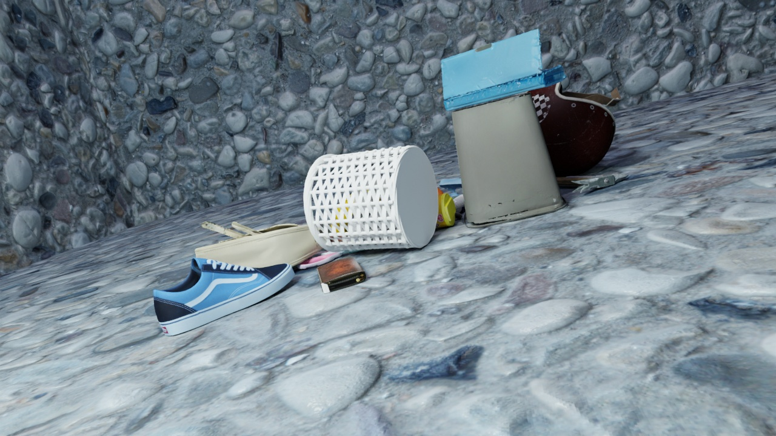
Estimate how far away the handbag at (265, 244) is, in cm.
111.6
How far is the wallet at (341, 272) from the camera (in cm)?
92.7
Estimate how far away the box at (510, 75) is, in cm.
108.2
